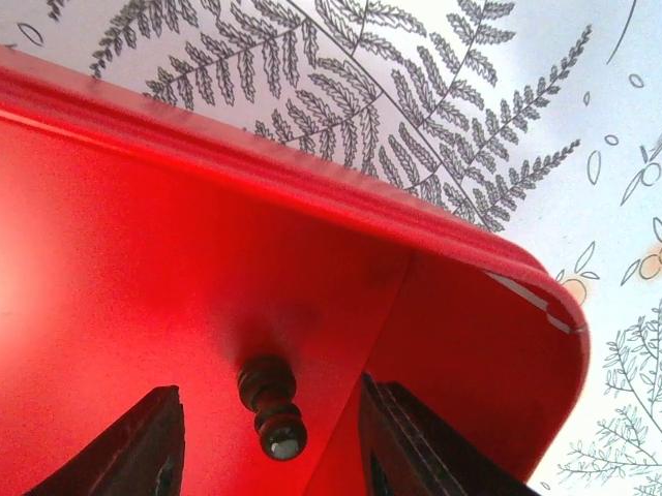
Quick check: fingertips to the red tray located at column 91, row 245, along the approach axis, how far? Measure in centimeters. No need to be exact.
Roughly 2 centimeters.
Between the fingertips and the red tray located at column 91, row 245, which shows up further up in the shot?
In the shot, the red tray located at column 91, row 245 appears further up.
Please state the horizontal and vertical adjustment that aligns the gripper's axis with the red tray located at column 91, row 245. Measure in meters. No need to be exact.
Move 0.04 meters to the left and 0.03 meters up.
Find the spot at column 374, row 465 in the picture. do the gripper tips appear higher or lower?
The gripper tips are higher in the picture.
